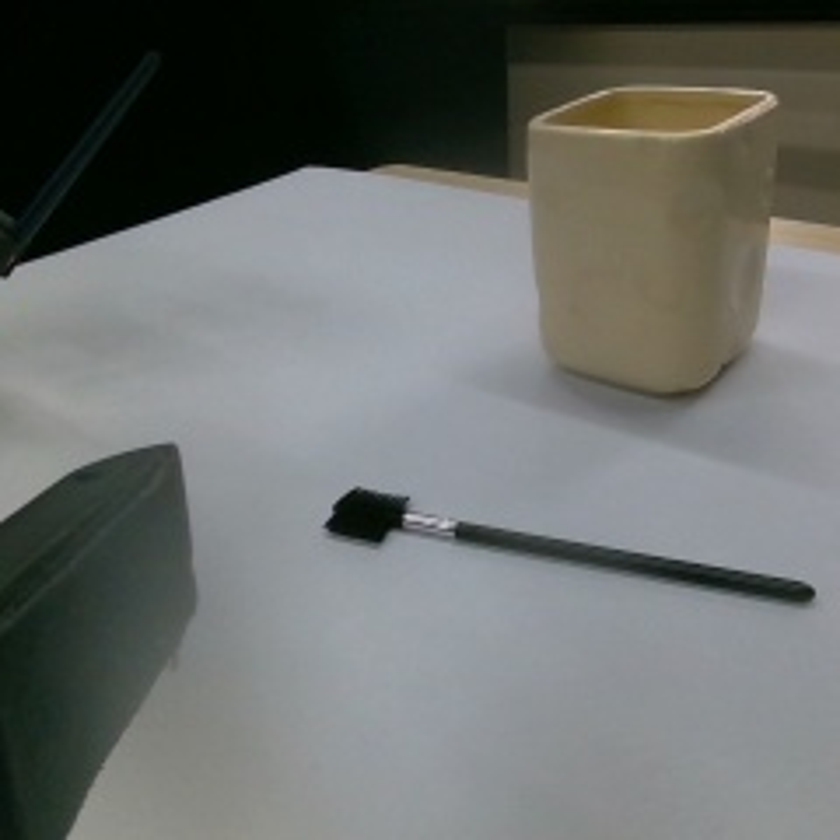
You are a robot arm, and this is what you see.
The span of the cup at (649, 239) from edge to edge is 9.7 cm.
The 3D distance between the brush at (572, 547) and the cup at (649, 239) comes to 11.8 cm.
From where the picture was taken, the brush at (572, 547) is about 25.0 cm away.
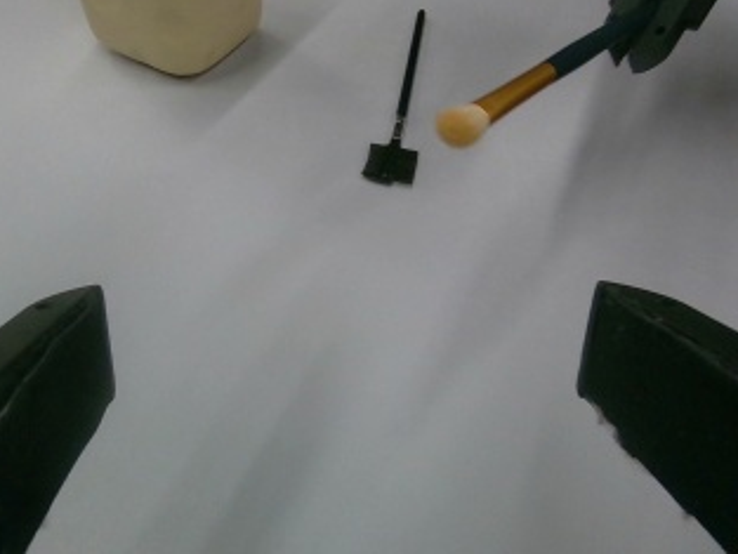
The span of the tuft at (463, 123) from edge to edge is 1.3 cm.
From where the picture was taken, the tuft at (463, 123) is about 13.0 cm away.
